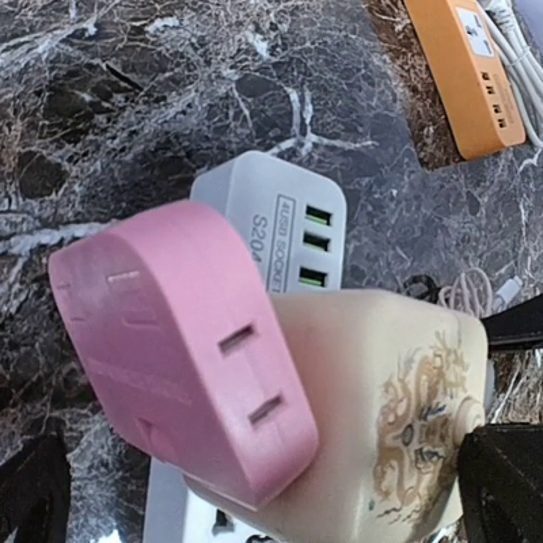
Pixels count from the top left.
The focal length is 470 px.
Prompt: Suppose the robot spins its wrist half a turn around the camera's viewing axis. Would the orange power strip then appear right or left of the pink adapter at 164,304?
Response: left

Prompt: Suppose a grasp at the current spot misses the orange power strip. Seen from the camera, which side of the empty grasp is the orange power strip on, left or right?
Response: right

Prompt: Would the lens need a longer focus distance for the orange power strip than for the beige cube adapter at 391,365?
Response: yes

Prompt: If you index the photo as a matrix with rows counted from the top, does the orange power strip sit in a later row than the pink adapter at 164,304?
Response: no

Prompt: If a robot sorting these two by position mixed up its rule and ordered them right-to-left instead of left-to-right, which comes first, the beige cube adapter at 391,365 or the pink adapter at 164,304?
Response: the beige cube adapter

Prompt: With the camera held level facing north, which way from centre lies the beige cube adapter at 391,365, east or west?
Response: east

